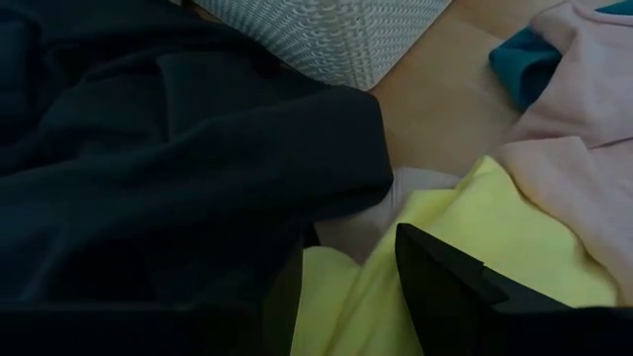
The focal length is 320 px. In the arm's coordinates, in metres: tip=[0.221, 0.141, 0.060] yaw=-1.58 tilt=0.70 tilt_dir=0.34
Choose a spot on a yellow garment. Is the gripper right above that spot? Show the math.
Yellow garment: at (478, 216)
Where the gripper would land: (371, 249)
Error right in the picture ≈ 0.046 m
Error up in the picture ≈ 0.008 m
Picture right, in the arm's axes = (cos(yaw), sin(yaw)) = (cos(-1.58), sin(-1.58)) = (-0.009, -1.000)
Picture up, in the arm's axes = (-sin(yaw), cos(yaw)) = (1.000, -0.009)
Move = error right × picture right + error up × picture up = 0.046 × (-0.009, -1.000) + 0.008 × (1.000, -0.009) = (0.008, -0.046) m
New position = tip + move = (0.221, 0.141) + (0.008, -0.046) = (0.229, 0.095) m
Length of the move = √(0.008² + (-0.046)²) = 0.047 m
Lined up (within 0.02 m)? 0.047 ≥ 0.02, so no
